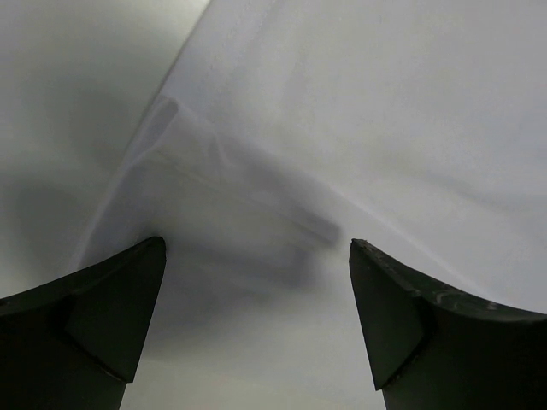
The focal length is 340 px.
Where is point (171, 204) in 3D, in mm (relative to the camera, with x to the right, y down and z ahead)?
(-42, -2, 147)

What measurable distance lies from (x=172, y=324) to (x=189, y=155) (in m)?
0.09

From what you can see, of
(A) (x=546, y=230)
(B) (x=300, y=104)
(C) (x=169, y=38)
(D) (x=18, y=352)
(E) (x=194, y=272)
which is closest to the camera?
(D) (x=18, y=352)

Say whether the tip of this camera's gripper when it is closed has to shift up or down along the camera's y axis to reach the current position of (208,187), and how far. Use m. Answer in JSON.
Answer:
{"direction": "up", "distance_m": 0.026}

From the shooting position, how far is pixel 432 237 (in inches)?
7.39

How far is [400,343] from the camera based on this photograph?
9.1 cm

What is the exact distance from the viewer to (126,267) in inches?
4.37

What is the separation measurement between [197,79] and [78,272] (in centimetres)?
8.0

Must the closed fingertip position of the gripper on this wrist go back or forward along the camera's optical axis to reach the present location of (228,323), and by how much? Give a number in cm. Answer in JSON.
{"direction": "forward", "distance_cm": 3.3}

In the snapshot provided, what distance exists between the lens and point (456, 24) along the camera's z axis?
0.460ft

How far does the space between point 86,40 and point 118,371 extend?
112 millimetres

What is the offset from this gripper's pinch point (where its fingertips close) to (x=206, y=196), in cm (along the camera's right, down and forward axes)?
(-2.1, -2.2, -0.1)

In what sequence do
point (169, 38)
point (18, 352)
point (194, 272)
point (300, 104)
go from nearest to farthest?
1. point (18, 352)
2. point (169, 38)
3. point (300, 104)
4. point (194, 272)

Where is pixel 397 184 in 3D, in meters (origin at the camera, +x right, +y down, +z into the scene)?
(0.065, -0.012, 0.167)

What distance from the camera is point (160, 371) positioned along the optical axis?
18.7 centimetres

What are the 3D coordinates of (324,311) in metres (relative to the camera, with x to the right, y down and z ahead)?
(0.033, 0.060, 0.194)

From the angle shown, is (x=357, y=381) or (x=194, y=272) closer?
(x=194, y=272)

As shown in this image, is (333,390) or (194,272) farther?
(333,390)

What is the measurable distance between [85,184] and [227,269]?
7.5 centimetres

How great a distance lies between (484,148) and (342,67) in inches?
3.57

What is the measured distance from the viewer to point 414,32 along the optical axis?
0.14 meters

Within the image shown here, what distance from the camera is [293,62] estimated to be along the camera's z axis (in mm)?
133

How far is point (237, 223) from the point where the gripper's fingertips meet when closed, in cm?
1.5

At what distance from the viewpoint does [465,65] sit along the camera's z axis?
5.85 inches

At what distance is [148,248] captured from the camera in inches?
5.19

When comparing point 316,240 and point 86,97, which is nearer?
point 86,97

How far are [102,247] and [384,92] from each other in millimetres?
141
